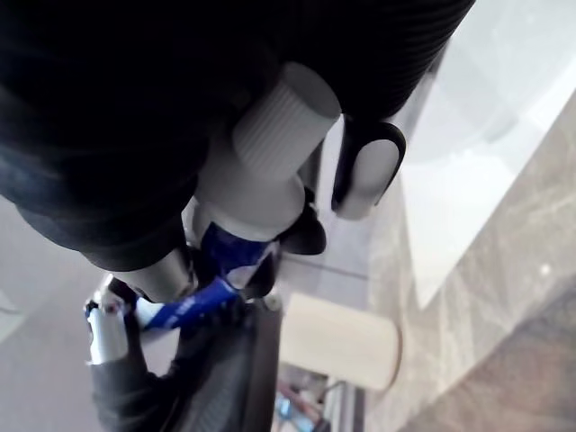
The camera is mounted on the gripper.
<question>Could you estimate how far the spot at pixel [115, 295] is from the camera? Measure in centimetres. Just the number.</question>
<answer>16.1</answer>
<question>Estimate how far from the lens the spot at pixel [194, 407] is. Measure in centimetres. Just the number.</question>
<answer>15.0</answer>
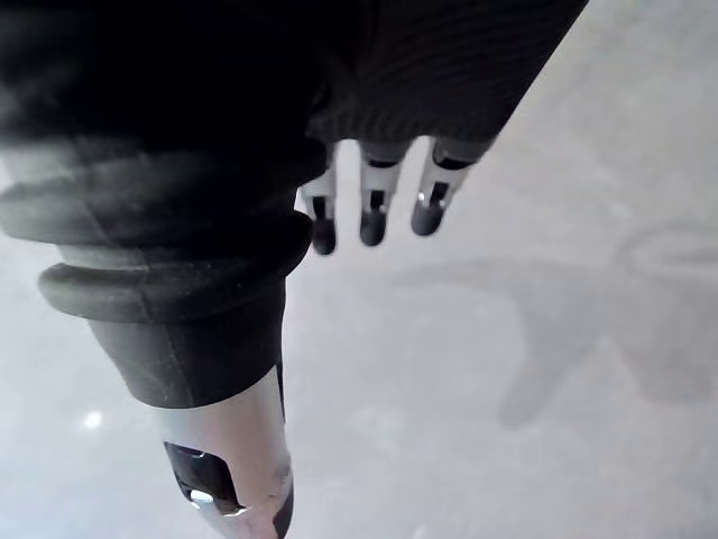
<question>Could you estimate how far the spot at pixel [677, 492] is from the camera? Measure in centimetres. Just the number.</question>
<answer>22.8</answer>
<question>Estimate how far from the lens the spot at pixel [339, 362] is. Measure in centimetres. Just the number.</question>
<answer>23.1</answer>
